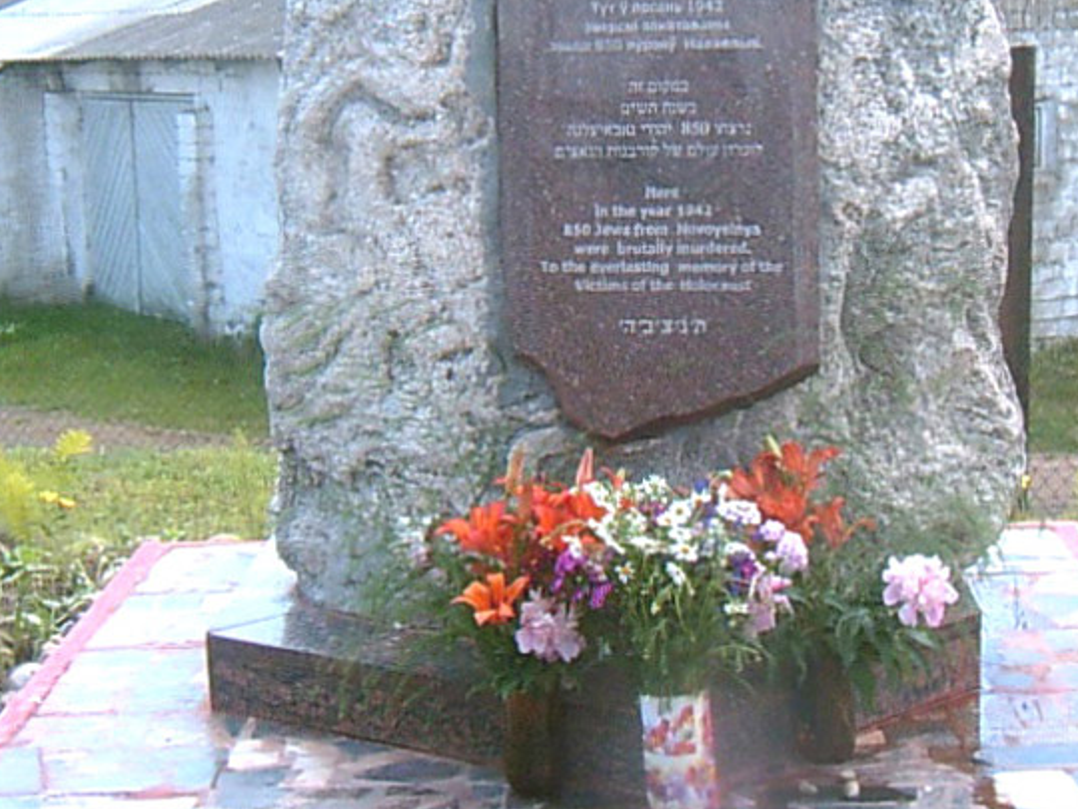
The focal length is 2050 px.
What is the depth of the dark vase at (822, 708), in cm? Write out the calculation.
Endpoints: (822, 651), (831, 764)
Real size ≈ 26.4 cm
Size in pixels = √((831 - 822)² + (764 - 651)²) = 113 px
Depth = focal length · real size / size in pixels = 2050 · 26.4 / 113 = 478.9 cm
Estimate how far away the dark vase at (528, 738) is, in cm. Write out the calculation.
Endpoints: (532, 689), (532, 800)
Real size ≈ 25.2 cm
Size in pixels = 800 - 689 = 111 px
Depth = focal length · real size / size in pixels = 2050 · 25.2 / 111 = 465.4 cm
